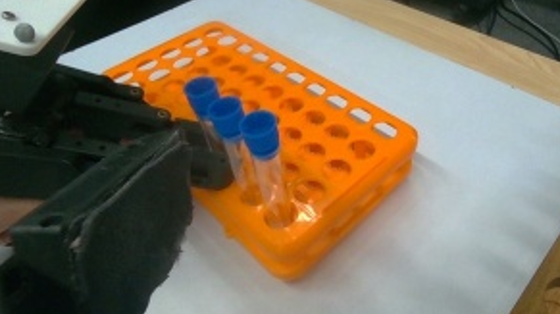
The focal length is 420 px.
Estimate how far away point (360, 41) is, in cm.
45.3
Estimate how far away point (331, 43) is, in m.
0.452
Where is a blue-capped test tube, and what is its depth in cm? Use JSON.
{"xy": [226, 114], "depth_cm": 19.4}
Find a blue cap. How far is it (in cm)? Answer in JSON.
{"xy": [258, 126], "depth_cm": 18.5}
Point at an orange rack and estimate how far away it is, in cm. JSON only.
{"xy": [349, 145], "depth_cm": 26.9}
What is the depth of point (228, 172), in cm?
24.1
